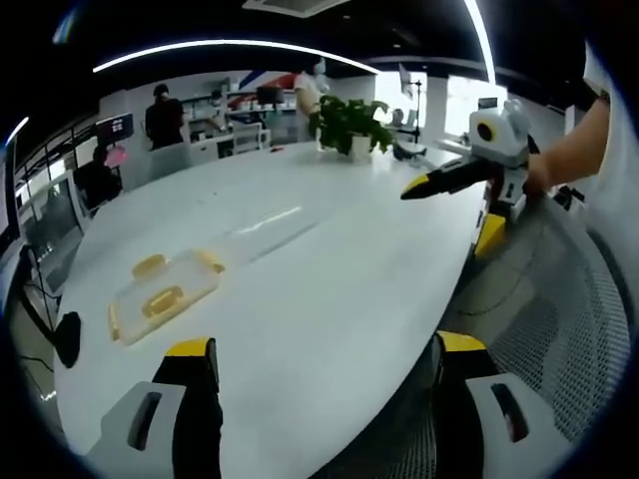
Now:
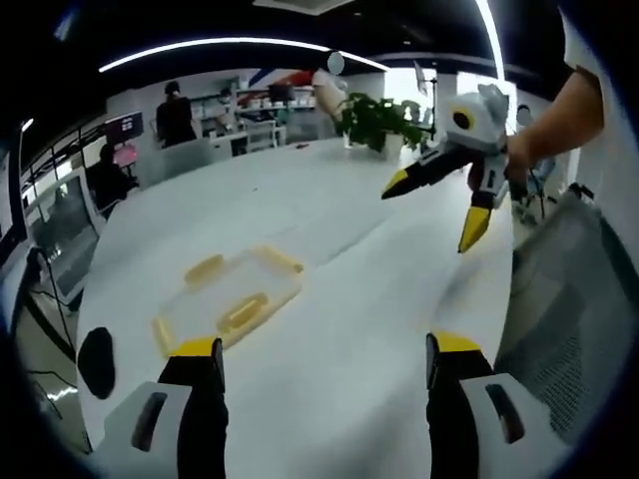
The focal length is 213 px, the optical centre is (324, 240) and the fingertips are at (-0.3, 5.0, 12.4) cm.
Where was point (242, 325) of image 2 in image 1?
[163, 312]
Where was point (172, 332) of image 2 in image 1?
[118, 315]
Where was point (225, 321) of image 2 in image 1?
[148, 307]
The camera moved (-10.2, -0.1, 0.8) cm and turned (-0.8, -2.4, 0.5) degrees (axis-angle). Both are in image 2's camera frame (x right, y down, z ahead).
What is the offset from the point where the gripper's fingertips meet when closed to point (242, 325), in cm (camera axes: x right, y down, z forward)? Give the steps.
Same point in image 1: (163, 312)
Lens distortion: too large to triangulate
Depth ≈ 18.6 cm
Right of the camera ≈ -8.1 cm
Down from the camera ≈ 8.4 cm
Offset = (right, down, depth) − fingertips = (-8.1, 8.4, 18.6) − (-0.3, 5.0, 12.4) = (-7.8, 3.4, 6.2) cm
Is that point where the fingertips would close? no
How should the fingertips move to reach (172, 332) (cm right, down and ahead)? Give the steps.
Same point in image 1: (118, 315)
Lens distortion: too large to triangulate
Depth ≈ 18.2 cm
Right of the camera ≈ -17.7 cm
Down from the camera ≈ 10.7 cm
Offset = (right, down, depth) − fingertips = (-17.7, 10.7, 18.2) − (-0.3, 5.0, 12.4) = (-17.4, 5.7, 5.8) cm
Is that point where the fingertips would close? no
